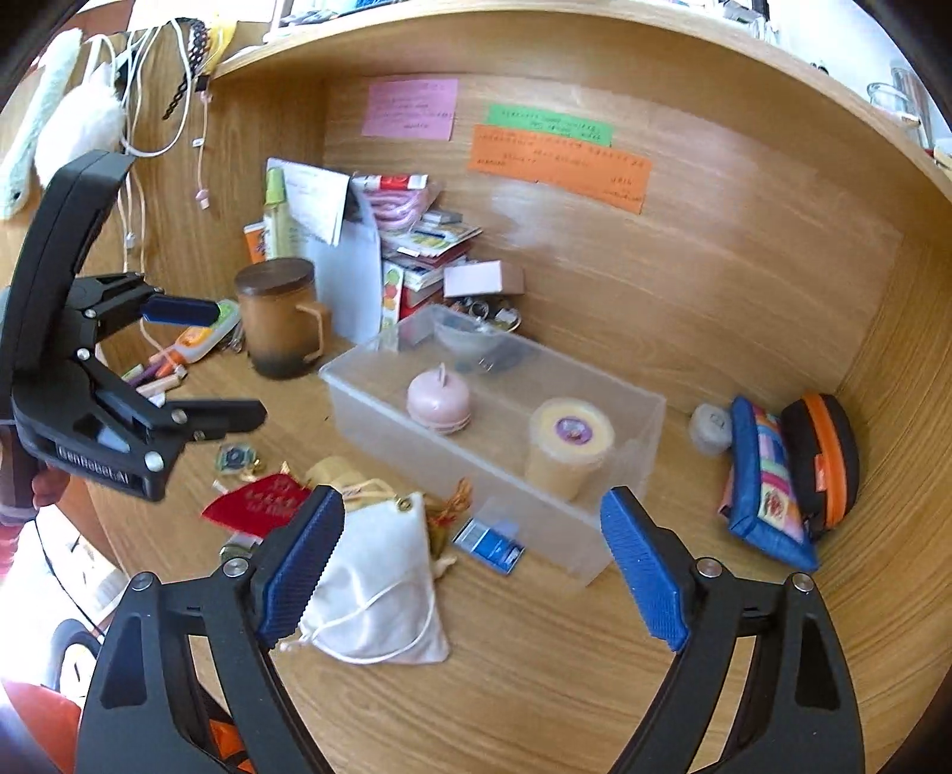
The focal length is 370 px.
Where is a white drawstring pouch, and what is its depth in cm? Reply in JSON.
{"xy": [372, 608], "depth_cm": 16.8}
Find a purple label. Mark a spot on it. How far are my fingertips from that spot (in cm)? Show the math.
Where the fingertips would meet: pixel (473, 497), depth ~ 12.9 cm
Purple label: pixel (570, 428), depth ~ 27.1 cm
Ahead = object depth - fingertip depth = 27.1 - 12.9 = 14.2 cm
Right of the fingertips ~ 7.4 cm
Down from the fingertips ~ -1.2 cm
Distance = sqrt(ahead**2 + right**2 + down**2) = sqrt(14.2**2 + 7.4**2 + (-1.2)**2) = 16.1 cm
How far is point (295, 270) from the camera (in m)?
0.328
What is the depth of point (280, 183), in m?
0.338
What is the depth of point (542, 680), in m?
0.180
